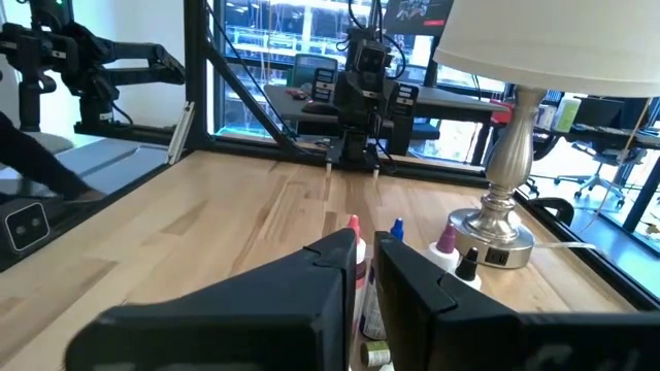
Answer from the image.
Of the spot at <345, 250> and the spot at <491, 214>, the one farther from the camera is the spot at <491, 214>.
Of the spot at <594, 164> and the spot at <367, 71>, the one farther from the camera is the spot at <594, 164>.
Of the spot at <284, 342> and the spot at <269, 39>, the one farther from the camera is the spot at <269, 39>.
